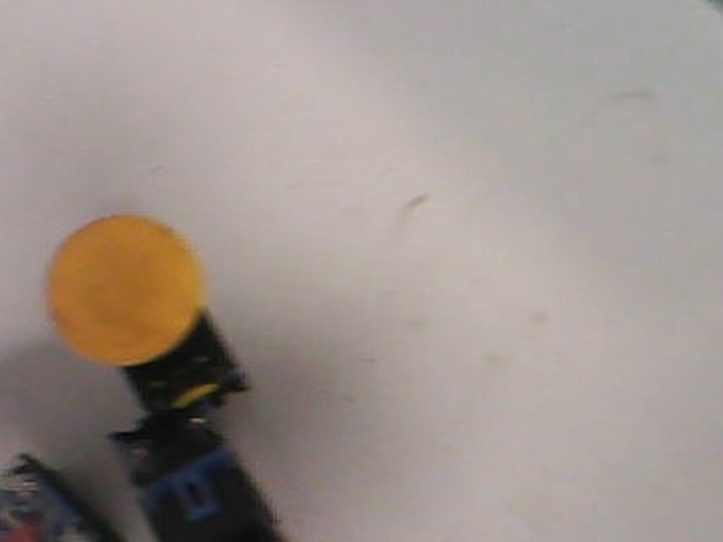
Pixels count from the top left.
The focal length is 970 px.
**Question:** Width of the yellow button near (126,277) greater than 50 mm?
**Answer:** no

**Question:** The yellow button near (126,277) is how far from the camera? Report lengths in millimetres. Just the number.
**Answer:** 214

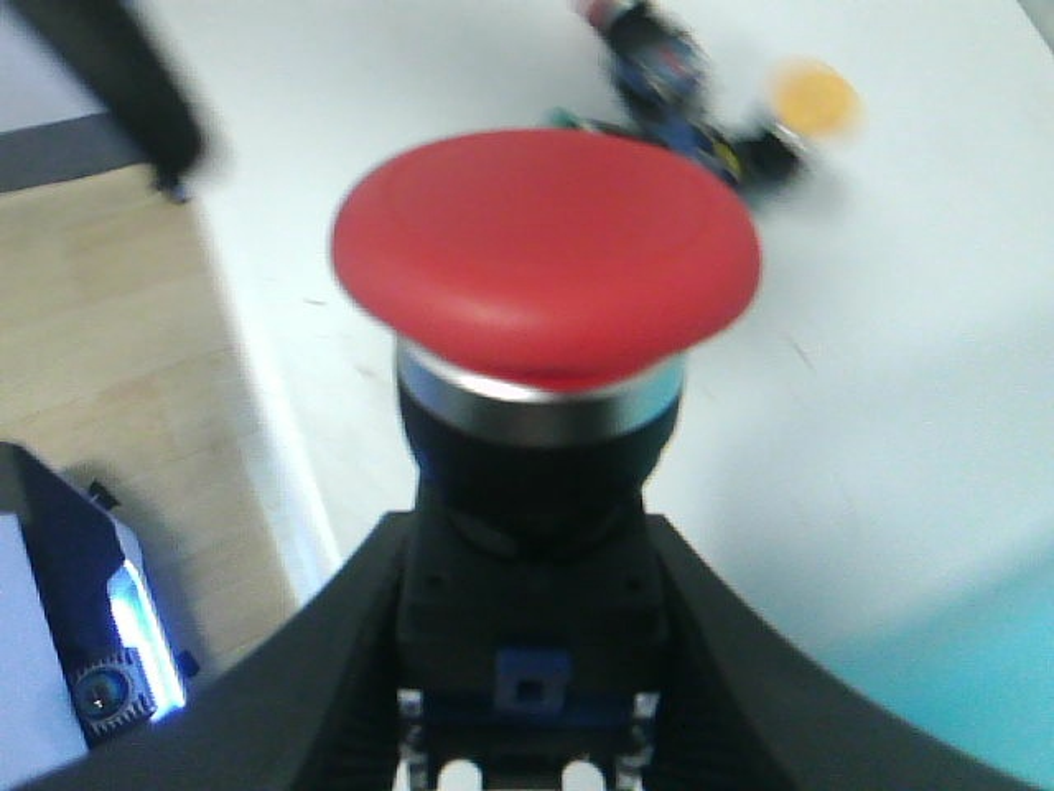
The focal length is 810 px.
**Question:** Width of the red button near (557,259) greater than 60 mm?
**Answer:** no

**Question:** The red button near (557,259) is how far from the camera? Report lengths in millimetres. Just the number.
**Answer:** 72

